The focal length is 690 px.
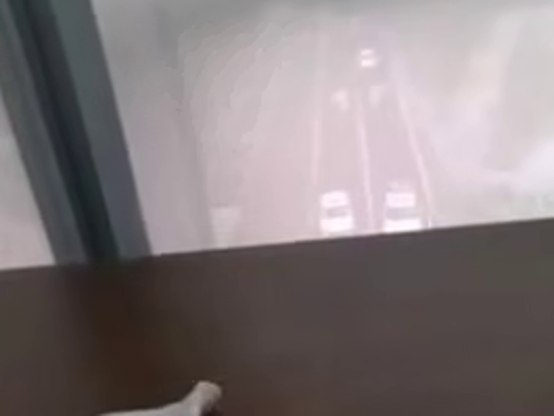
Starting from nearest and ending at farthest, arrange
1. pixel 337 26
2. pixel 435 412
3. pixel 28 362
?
pixel 435 412, pixel 28 362, pixel 337 26

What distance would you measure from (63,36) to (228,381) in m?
0.37

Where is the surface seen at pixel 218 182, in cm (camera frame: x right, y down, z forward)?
(-5.6, -2.3, 64.5)

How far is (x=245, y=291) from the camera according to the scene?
44.0cm

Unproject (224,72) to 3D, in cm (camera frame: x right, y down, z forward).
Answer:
(-4.7, -11.7, 61.3)

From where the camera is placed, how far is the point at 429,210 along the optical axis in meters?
0.64

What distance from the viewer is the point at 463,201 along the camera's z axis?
2.074ft

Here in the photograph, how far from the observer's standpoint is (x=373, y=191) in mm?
636

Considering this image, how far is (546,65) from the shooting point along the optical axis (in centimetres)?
59.2

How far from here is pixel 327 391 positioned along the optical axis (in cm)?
33.6

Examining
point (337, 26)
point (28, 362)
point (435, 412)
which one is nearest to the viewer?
point (435, 412)

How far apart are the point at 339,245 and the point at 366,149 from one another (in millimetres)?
168

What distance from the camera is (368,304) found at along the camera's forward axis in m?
0.41

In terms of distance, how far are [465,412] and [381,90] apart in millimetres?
352

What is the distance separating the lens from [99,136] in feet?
2.04

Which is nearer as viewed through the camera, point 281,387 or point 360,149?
point 281,387

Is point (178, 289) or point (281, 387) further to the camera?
point (178, 289)

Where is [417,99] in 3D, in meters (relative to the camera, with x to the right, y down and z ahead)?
(0.113, -0.088, 0.609)

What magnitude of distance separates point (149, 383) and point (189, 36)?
34.2 cm

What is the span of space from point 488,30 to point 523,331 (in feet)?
1.00

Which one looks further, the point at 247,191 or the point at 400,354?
the point at 247,191

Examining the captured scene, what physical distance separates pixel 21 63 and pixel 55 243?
0.17 m

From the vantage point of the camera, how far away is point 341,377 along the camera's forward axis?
34.5 cm
